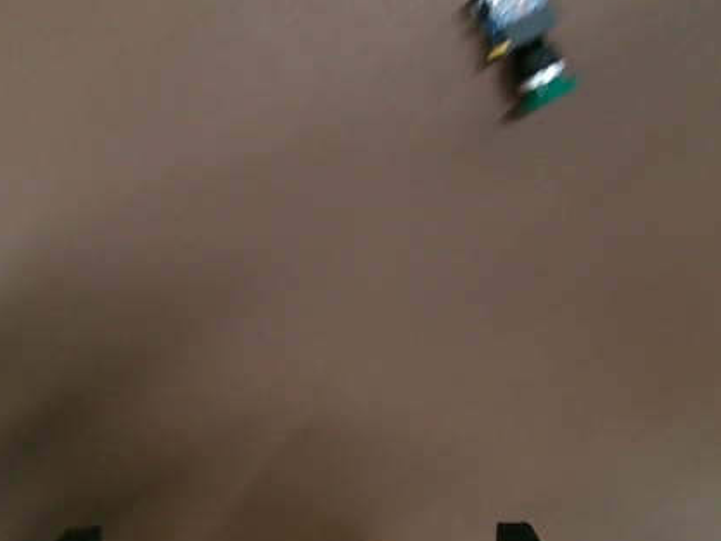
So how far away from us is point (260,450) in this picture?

~44.3 centimeters

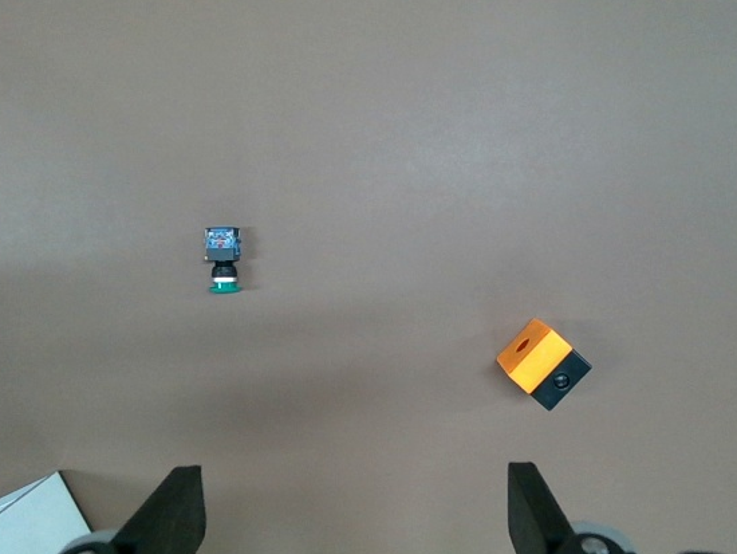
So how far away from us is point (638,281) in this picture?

~62.8 centimeters

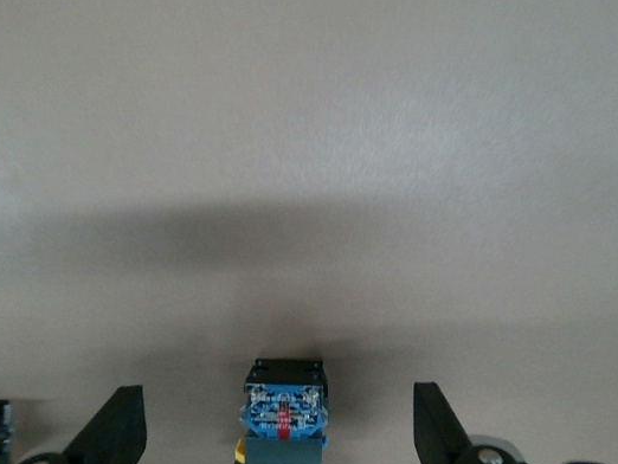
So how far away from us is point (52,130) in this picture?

~20.5 centimeters

